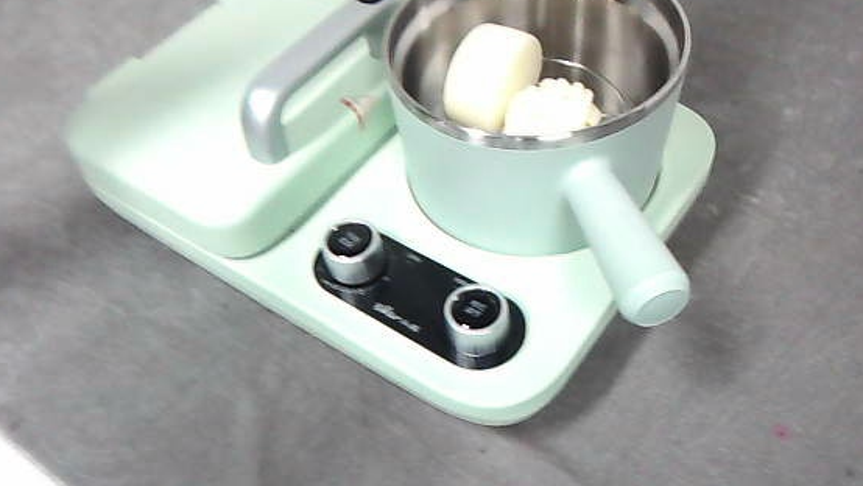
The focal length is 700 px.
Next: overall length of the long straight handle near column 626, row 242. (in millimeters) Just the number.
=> 86
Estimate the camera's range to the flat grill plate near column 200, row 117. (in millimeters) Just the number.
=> 433
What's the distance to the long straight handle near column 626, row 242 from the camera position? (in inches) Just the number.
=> 12.4
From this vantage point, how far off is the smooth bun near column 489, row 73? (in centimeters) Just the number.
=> 38.5
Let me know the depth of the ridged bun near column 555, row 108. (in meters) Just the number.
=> 0.377
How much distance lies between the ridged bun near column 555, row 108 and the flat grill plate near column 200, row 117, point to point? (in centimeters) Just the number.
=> 21.7
